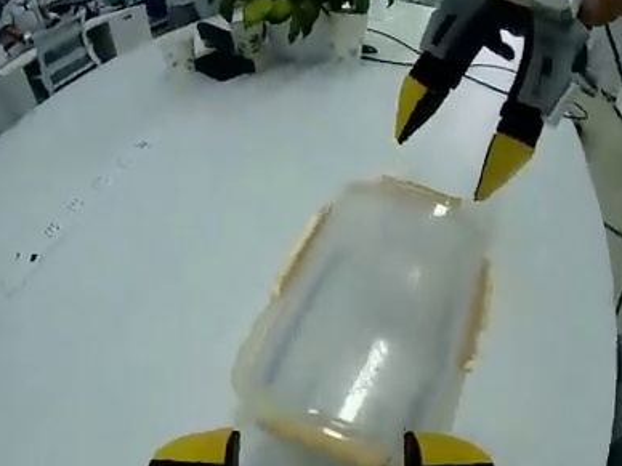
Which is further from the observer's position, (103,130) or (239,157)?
(103,130)

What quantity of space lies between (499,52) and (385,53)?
21.92 inches

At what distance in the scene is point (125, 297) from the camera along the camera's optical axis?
0.255 metres

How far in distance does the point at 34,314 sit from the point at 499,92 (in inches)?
32.28

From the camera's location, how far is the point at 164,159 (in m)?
0.388

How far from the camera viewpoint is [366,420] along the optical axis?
0.192 m

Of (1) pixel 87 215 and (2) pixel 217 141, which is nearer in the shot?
(1) pixel 87 215

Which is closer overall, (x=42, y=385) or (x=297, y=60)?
(x=42, y=385)

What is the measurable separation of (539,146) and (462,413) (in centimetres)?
44.8

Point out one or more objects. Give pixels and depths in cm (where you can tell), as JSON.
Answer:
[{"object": "clear container", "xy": [367, 337]}, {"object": "white table", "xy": [72, 279], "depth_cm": 26.6}]

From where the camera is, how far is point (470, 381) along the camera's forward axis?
0.207 metres

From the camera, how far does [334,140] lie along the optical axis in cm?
40.7

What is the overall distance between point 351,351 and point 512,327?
0.452ft

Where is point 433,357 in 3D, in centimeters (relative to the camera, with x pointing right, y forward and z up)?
(8.8, 22.1, -8.8)

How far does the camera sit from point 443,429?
185mm

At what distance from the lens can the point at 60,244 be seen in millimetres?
298

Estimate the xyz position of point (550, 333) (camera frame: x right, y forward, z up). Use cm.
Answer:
(20.7, 23.0, -8.1)

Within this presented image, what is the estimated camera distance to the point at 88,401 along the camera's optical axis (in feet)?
0.626
